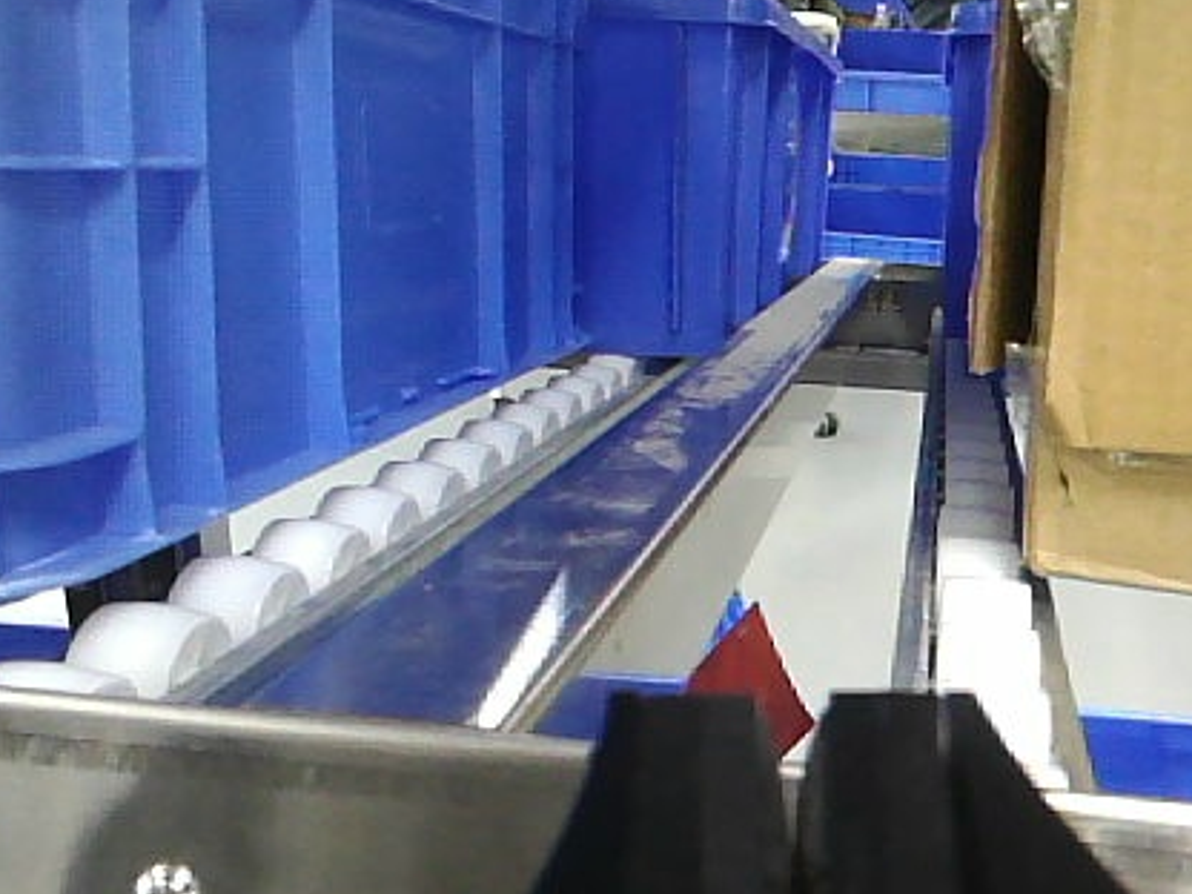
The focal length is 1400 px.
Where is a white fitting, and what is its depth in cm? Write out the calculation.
Location: (144, 643)
Opposite edges: (92, 616), (198, 667)
Span in pixels = √((198 − 92)² + (667 − 616)²) = 118 px
Physical span ≈ 2.5 cm
Distance = focal length × physical span ÷ span in pixels = 1400 × 2.5 ÷ 118 = 29.7 cm
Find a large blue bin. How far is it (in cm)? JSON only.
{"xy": [227, 101], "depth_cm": 32.4}
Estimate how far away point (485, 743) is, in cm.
18.0
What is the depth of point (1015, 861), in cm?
8.8
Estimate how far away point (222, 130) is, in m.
0.322
